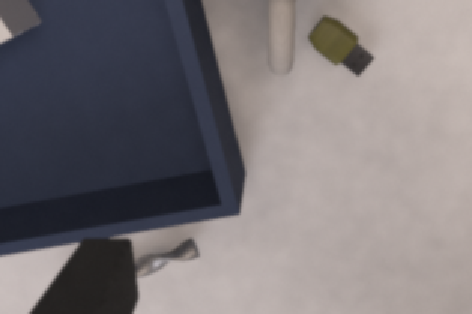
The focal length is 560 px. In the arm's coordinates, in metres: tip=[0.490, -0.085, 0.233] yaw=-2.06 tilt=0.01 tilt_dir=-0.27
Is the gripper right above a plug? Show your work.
Plug: at (340, 45)
Spot straight below the gripper: (295, 39)
Error right in the picture ≈ 0.021 m
Error up in the picture ≈ -0.001 m
Picture right, in the arm's axes = (cos(yaw), sin(yaw)) = (cos(-2.06), sin(-2.06)) = (-0.470, -0.883)
Picture up, in the arm's axes = (-sin(yaw), cos(yaw)) = (0.883, -0.470)
Move = error right × picture right + error up × picture up = 0.021 × (-0.470, -0.883) + (-0.001) × (0.883, -0.470) = (-0.011, -0.018) m
Goal = tip + move = (0.490, -0.085) + (-0.011, -0.018) = (0.479, -0.103) m
Distance to move = √((-0.011)² + (-0.018)²) = 0.021 m
Lined up (within 0.02 m)? 0.021 ≥ 0.02, so no
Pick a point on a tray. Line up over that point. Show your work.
Tray: at (66, 83)
Spot straight below the gripper: (295, 39)
Error right in the picture ≈ -0.113 m
Error up in the picture ≈ -0.020 m
Picture right, in the arm's axes = (cos(yaw), sin(yaw)) = (cos(-2.06), sin(-2.06)) = (-0.470, -0.883)
Picture up, in the arm's axes = (-sin(yaw), cos(yaw)) = (0.883, -0.470)
Move = error right × picture right + error up × picture up = -0.113 × (-0.470, -0.883) + (-0.020) × (0.883, -0.470) = (0.035, 0.109) m
Goal = tip + move = (0.490, -0.085) + (0.035, 0.109) = (0.525, 0.024) m
Distance to move = √(0.035² + 0.109²) = 0.114 m
Lined up to begin with (within 0.02 m)? 0.114 ≥ 0.02, so no
